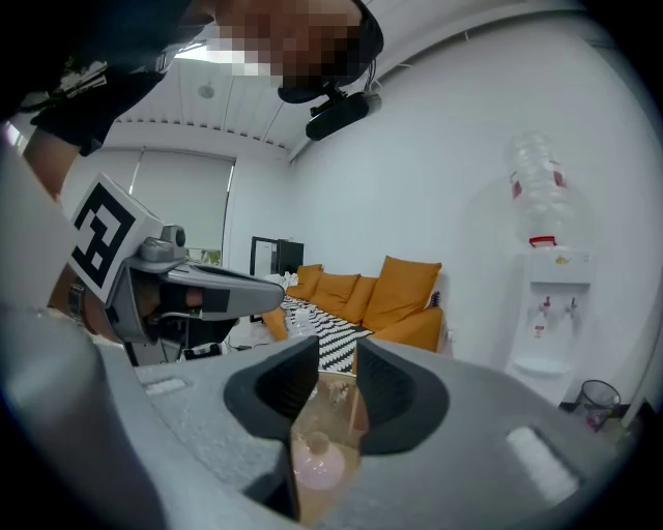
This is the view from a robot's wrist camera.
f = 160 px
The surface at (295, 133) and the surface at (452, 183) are 2.7 m apart.
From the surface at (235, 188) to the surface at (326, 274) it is 2.3 m.
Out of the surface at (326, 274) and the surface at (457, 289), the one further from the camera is the surface at (326, 274).
